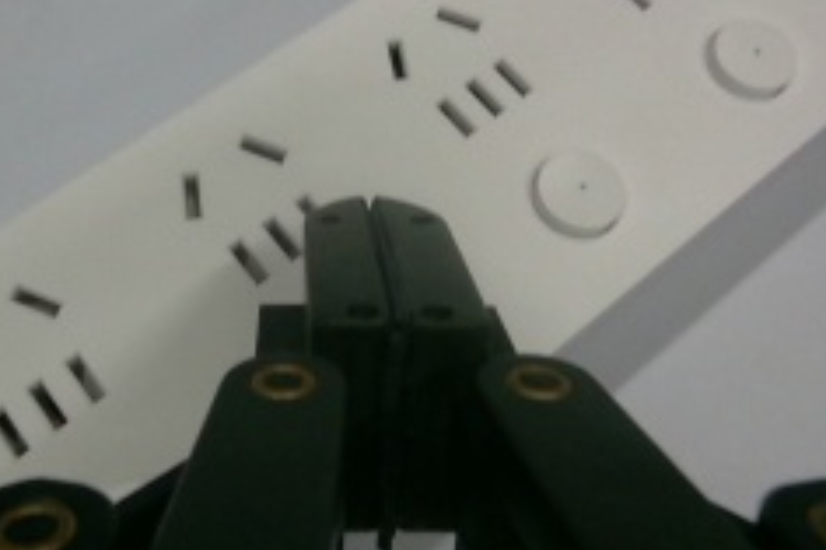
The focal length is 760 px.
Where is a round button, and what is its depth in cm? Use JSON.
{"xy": [579, 190], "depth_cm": 12.1}
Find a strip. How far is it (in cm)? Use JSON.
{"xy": [152, 303], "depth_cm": 11.4}
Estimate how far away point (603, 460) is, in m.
0.07
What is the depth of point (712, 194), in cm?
12.3
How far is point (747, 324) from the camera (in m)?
0.15
